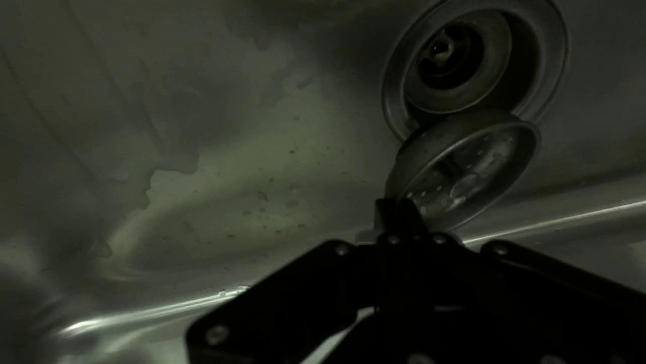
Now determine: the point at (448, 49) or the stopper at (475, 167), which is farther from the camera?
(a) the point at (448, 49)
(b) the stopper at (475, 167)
(a) the point at (448, 49)
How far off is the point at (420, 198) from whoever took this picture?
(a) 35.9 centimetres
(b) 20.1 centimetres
(b) 20.1 centimetres
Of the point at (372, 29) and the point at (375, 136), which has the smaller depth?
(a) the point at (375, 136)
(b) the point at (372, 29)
(b) the point at (372, 29)
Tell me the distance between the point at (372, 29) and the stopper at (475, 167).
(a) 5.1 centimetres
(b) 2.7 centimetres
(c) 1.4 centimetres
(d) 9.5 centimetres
(d) 9.5 centimetres
